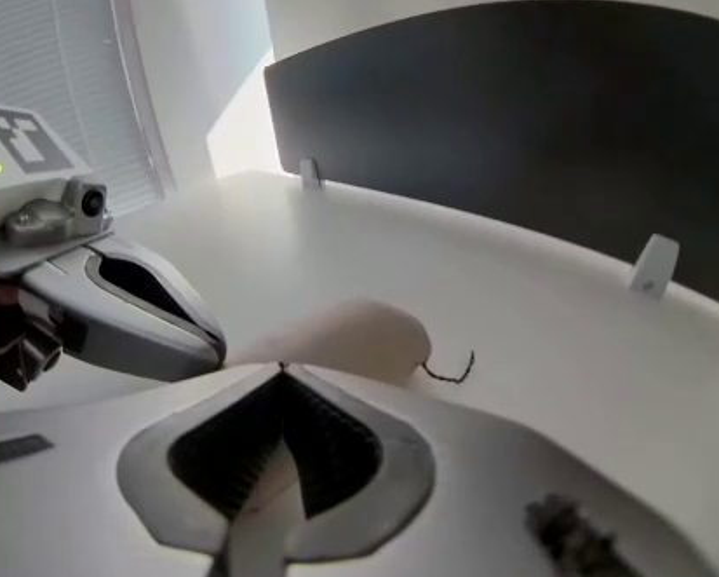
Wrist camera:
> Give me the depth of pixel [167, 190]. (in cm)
55.0 centimetres.
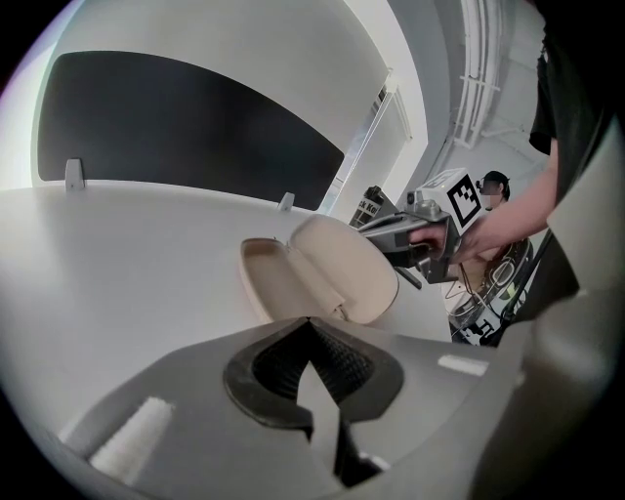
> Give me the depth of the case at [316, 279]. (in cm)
19.5 centimetres.
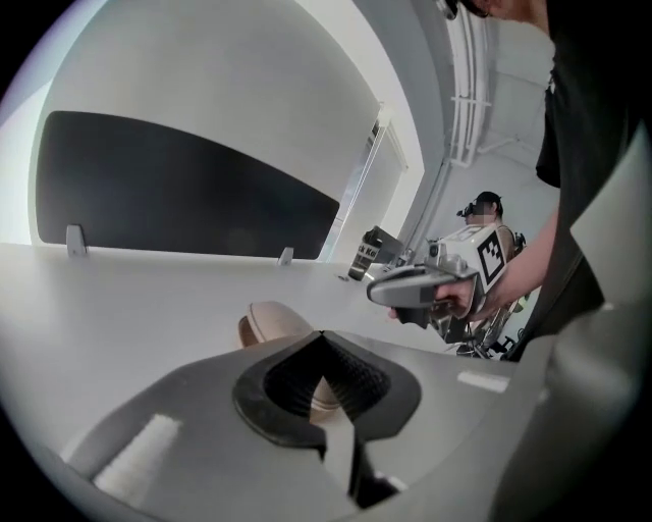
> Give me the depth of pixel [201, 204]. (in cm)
25.6 centimetres.
